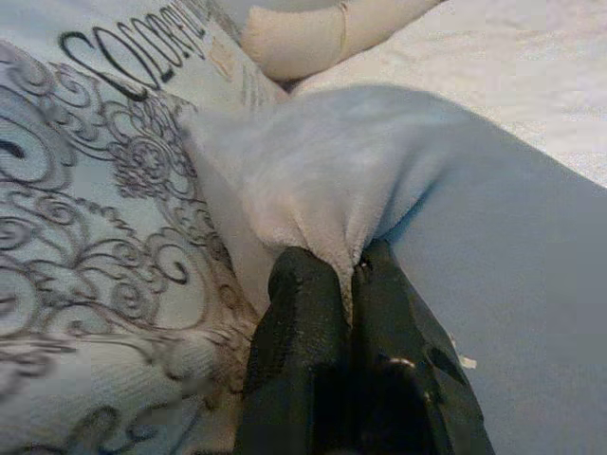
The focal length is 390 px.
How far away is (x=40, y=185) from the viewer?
0.143 meters

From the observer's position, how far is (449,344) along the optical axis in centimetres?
6.8

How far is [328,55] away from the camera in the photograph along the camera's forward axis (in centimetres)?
91.8

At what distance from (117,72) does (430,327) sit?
0.878 ft

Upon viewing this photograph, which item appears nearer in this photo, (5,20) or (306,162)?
(306,162)

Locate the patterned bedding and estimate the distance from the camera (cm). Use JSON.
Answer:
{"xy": [113, 161], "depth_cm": 18.9}

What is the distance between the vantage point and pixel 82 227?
0.483 ft

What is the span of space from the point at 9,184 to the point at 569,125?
19.28 inches

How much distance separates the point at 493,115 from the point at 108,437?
21.07 inches

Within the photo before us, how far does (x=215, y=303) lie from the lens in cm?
18.3

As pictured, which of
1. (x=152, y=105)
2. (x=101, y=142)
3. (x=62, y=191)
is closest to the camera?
(x=62, y=191)

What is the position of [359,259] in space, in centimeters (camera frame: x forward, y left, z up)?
(8.4, -1.1, -0.7)

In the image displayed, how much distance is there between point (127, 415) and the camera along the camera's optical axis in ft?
0.304

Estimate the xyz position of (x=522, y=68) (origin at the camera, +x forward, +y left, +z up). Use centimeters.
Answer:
(54.5, -30.1, 22.8)

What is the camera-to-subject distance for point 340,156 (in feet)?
0.378

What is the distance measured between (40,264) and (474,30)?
802 millimetres

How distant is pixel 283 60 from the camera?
90.4 cm

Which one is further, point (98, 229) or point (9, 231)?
point (98, 229)
